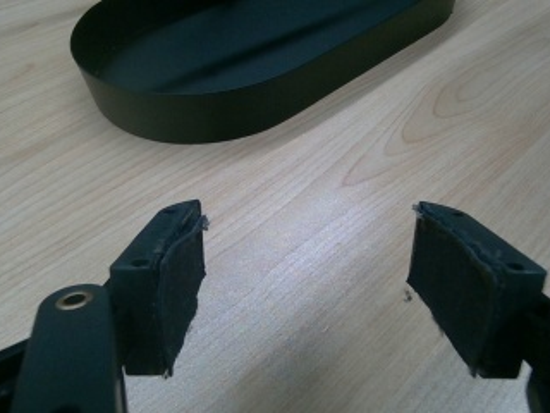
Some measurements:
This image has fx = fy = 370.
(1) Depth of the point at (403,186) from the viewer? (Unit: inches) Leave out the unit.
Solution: 7
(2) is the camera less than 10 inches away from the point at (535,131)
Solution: Yes.
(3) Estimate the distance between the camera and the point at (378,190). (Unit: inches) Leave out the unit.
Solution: 7
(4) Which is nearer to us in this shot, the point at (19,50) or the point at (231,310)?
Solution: point at (231,310)
